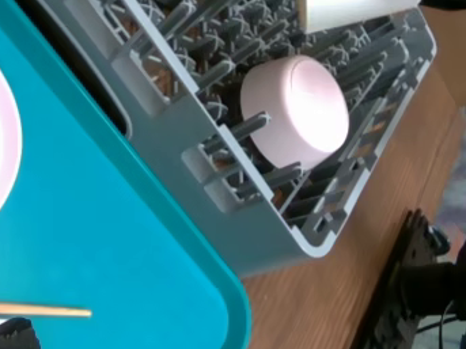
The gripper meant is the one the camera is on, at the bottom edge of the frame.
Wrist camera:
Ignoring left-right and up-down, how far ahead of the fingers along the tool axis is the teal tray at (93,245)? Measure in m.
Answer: approximately 0.206 metres
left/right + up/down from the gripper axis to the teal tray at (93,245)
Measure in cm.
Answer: left by 11.8 centimetres, then down by 11.3 centimetres
